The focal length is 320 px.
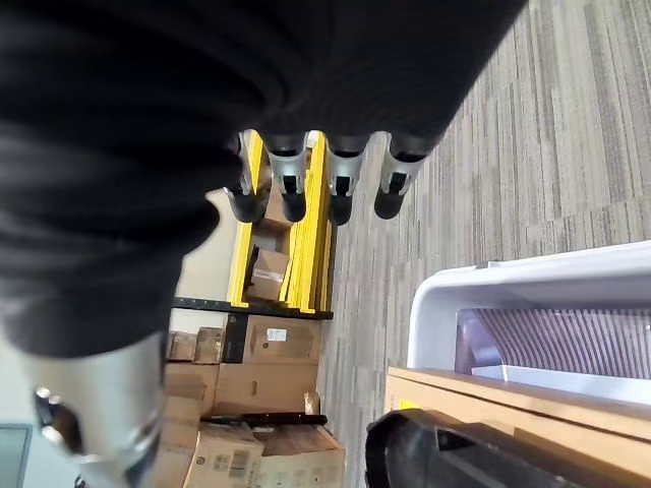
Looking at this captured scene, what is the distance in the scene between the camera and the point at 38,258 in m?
0.057

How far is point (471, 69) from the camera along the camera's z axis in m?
0.079

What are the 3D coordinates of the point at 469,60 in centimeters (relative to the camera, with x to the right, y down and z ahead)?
(3.7, -4.6, 7.5)

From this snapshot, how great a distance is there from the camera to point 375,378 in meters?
1.474

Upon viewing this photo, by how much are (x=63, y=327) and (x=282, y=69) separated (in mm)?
65

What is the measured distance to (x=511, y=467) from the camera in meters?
0.210

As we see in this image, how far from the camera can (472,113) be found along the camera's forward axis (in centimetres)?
112.7

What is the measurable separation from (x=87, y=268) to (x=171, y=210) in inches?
0.70

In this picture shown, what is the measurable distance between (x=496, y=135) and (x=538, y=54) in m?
0.228

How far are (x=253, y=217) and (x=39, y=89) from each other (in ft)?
0.430

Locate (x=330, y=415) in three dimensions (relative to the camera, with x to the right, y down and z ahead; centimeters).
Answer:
(12.2, 88.5, 183.6)

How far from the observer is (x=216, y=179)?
68 mm

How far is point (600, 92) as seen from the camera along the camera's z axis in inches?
29.41

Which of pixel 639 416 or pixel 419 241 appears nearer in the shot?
pixel 639 416

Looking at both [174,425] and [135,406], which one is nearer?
[135,406]

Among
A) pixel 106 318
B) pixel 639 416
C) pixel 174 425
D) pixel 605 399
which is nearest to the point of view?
pixel 106 318

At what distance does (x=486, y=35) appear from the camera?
0.225ft

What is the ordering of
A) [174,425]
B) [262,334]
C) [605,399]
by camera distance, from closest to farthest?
[605,399]
[174,425]
[262,334]

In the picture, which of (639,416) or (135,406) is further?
(639,416)

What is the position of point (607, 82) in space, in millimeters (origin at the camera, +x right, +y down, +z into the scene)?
(692, -409, 735)

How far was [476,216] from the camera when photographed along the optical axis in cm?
105.4

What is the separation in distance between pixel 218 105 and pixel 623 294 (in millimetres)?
356

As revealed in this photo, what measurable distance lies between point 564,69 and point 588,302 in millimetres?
855
